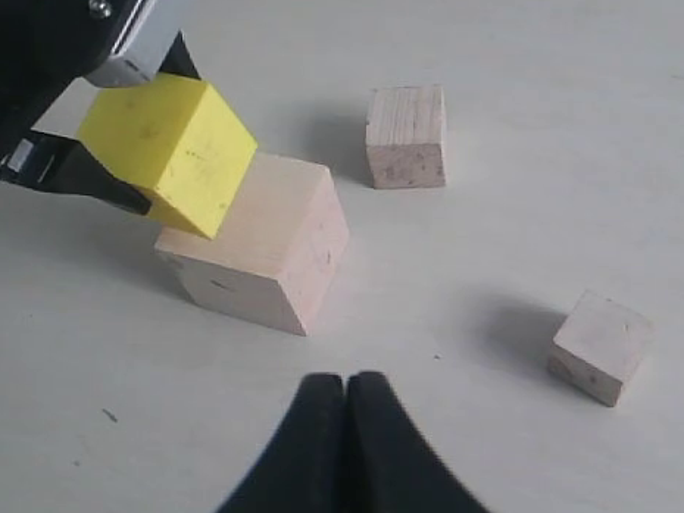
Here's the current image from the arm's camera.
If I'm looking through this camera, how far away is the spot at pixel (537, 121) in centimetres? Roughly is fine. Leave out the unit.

51

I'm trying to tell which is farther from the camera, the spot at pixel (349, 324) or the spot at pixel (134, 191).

spot at pixel (349, 324)

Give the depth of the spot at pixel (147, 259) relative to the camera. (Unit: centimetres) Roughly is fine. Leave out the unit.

51

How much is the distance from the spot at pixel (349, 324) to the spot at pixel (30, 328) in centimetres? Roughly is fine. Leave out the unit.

22

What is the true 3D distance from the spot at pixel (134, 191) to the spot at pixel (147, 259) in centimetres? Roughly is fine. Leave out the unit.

19

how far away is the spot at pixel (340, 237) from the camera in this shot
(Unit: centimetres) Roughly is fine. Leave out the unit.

47

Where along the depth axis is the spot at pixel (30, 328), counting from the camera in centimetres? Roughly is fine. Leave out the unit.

50

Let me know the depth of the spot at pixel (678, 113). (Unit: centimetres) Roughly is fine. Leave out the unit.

49

